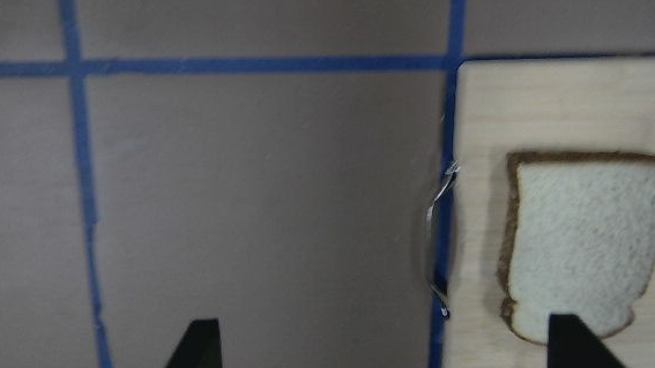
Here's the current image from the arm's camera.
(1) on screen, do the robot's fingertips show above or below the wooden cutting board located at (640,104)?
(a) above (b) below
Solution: (b) below
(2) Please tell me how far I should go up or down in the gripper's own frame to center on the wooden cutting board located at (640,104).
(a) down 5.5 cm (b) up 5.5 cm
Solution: (b) up 5.5 cm
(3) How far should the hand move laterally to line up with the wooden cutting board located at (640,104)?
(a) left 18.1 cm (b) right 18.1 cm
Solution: (b) right 18.1 cm
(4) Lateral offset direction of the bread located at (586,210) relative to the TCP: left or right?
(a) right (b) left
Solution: (a) right
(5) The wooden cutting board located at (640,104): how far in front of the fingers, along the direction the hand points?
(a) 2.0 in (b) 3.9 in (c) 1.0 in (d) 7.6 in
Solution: (d) 7.6 in
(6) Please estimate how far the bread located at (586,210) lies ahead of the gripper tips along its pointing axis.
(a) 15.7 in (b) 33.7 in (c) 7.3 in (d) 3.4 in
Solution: (c) 7.3 in
